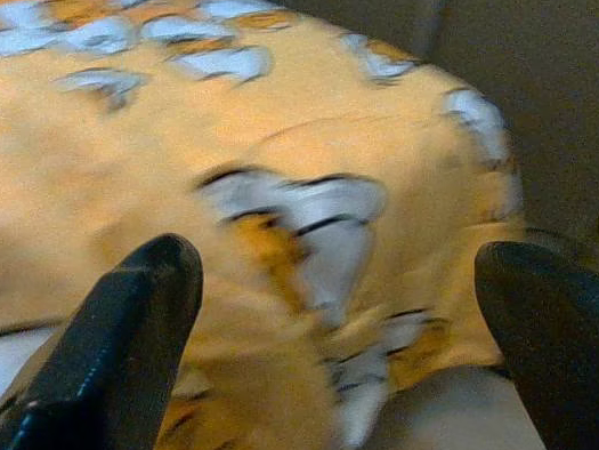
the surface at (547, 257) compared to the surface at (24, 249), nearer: the surface at (547, 257)
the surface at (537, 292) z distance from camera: 3.2 inches
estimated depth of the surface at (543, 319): 3.1 inches
